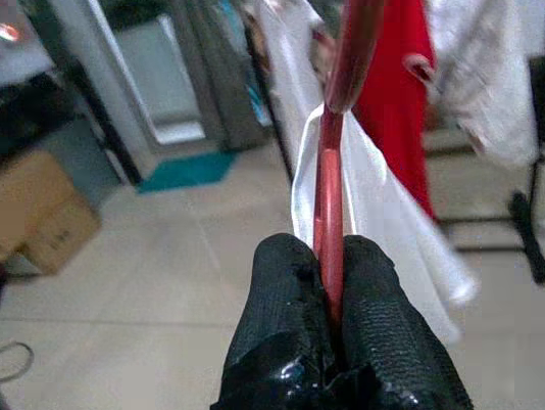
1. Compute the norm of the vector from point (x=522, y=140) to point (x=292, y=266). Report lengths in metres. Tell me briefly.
The distance is about 0.980 m.
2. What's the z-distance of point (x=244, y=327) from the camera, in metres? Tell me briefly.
Maybe 0.067 m.
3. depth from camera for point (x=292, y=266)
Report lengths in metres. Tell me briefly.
Its depth is about 0.077 m.
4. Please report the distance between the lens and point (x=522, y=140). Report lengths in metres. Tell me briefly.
0.885 m from the camera.
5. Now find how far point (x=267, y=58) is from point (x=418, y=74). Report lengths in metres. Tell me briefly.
Close to 0.469 m.
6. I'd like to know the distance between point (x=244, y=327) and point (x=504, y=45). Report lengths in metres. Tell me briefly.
My estimate is 0.966 m.
